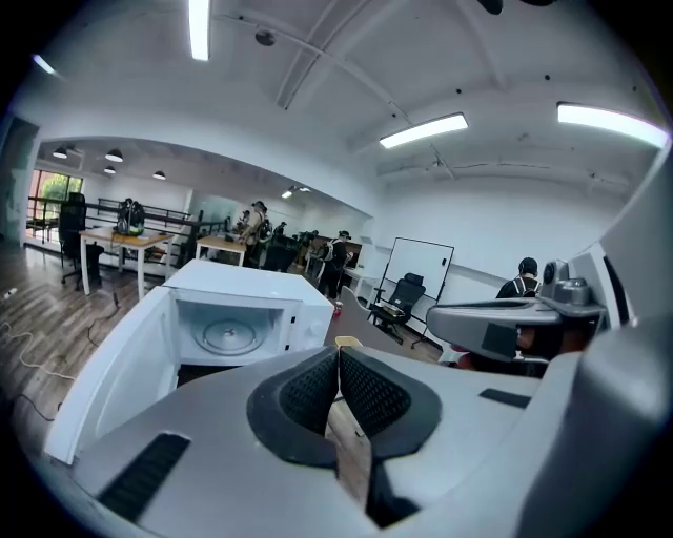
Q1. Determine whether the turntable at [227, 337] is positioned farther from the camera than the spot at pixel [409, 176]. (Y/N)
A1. N

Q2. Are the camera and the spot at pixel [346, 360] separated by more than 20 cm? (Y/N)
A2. N

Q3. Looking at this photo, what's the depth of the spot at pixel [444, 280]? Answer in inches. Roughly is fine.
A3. about 88 in

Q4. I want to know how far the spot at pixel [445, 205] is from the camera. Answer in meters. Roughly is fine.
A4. about 2.39 m

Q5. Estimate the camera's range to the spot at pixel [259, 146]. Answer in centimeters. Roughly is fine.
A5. about 201 cm

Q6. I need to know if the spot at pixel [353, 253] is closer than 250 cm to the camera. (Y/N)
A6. N

